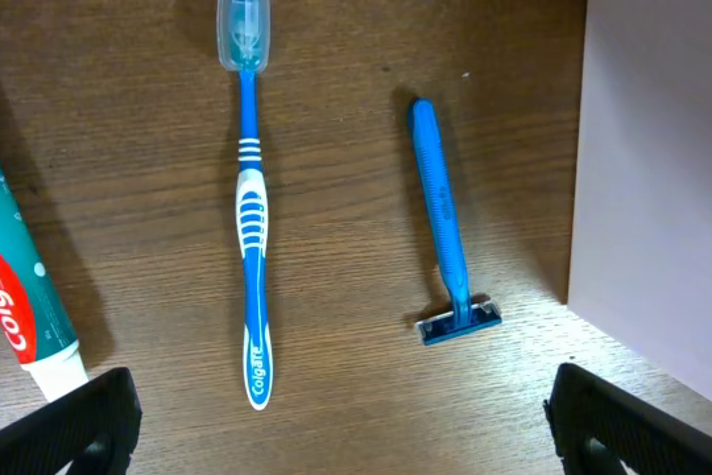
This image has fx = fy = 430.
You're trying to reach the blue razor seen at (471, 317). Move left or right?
Right, I think.

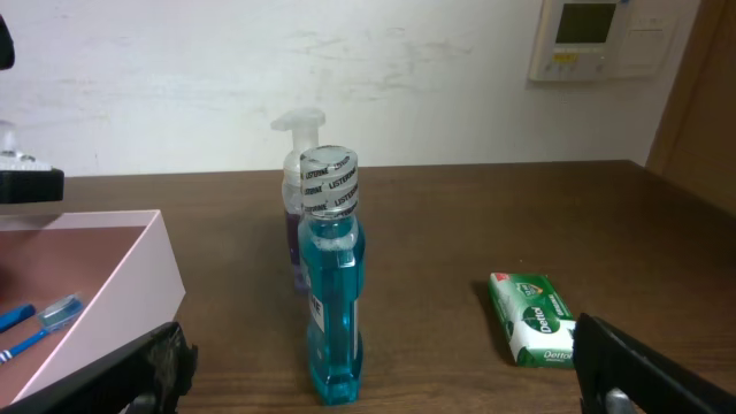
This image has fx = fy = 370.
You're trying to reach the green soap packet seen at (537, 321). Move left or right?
Right, I think.

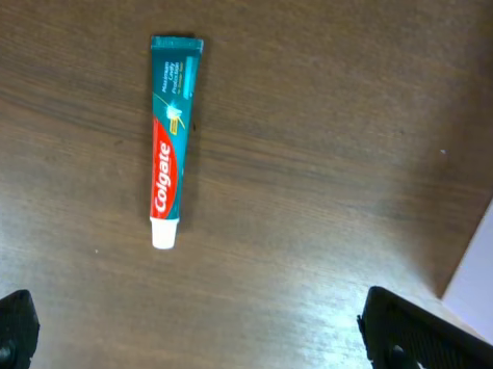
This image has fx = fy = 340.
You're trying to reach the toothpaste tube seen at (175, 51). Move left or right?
Left, I think.

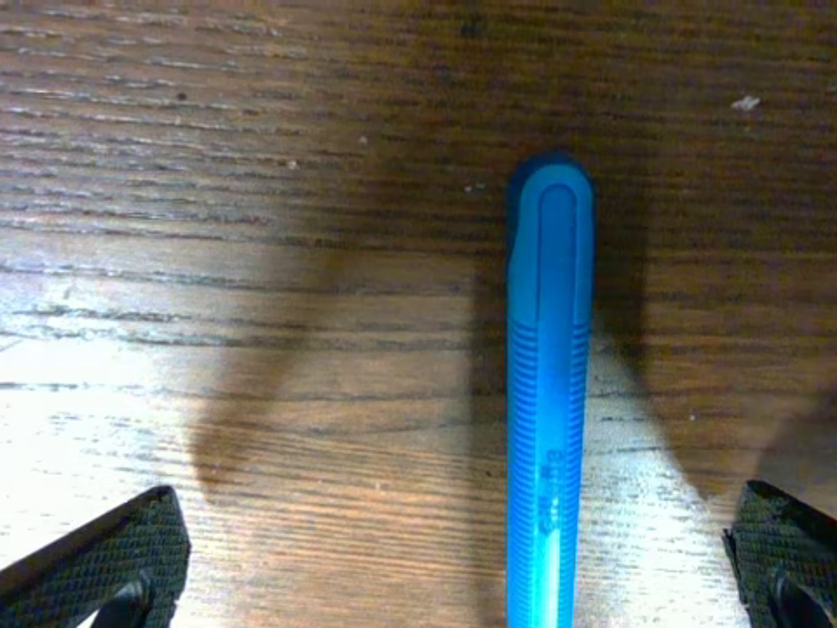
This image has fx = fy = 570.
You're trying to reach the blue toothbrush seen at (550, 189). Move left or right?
Right, I think.

